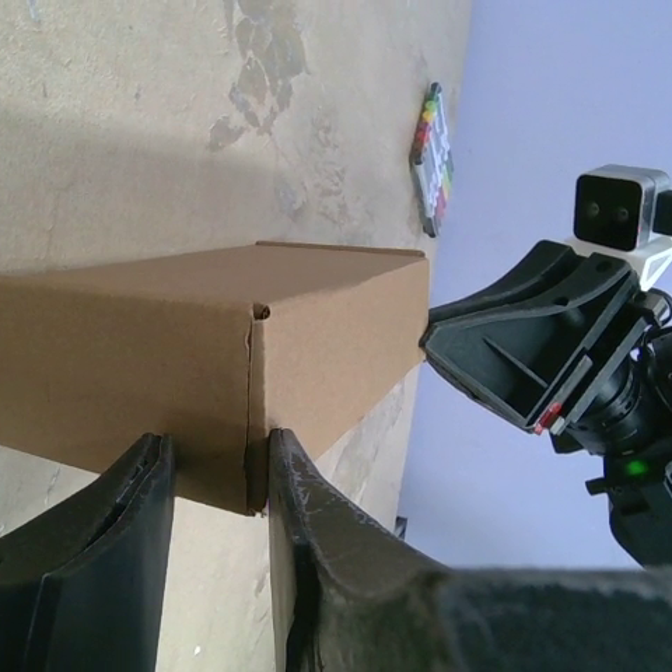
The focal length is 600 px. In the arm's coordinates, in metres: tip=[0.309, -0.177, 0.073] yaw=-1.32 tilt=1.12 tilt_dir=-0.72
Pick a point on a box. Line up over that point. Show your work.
Box: pixel (216, 346)
Going straight down, the gripper lands at: (1, 383)
Gap right in the picture ≈ -0.003 m
Gap up in the picture ≈ 0.027 m
Picture right, in the arm's axes = (cos(yaw), sin(yaw)) = (cos(-1.32), sin(-1.32)) = (0.248, -0.969)
Picture up, in the arm's axes = (-sin(yaw), cos(yaw)) = (0.969, 0.248)
Move = gap right * picture right + gap up * picture up = -0.003 * (0.248, -0.969) + 0.027 * (0.969, 0.248) = (0.025, 0.010) m
Target = tip + move = (0.309, -0.177) + (0.025, 0.010) = (0.334, -0.167) m
Distance to move = sqrt(0.025^2 + 0.010^2) = 0.027 m
Lined up before moving (within 0.02 m)? 0.027 >= 0.02, so no
